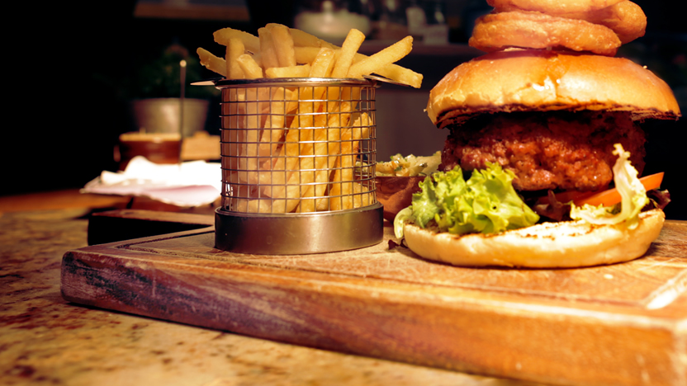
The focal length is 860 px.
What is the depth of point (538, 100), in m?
0.376
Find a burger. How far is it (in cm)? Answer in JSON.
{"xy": [541, 161], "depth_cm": 39.6}
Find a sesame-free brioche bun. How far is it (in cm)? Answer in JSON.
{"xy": [540, 245], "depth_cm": 35.1}
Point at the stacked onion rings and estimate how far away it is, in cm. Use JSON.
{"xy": [557, 11], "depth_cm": 39.4}
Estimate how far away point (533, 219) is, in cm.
37.1
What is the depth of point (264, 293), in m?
0.330
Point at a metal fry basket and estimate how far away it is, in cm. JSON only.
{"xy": [298, 166], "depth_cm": 39.1}
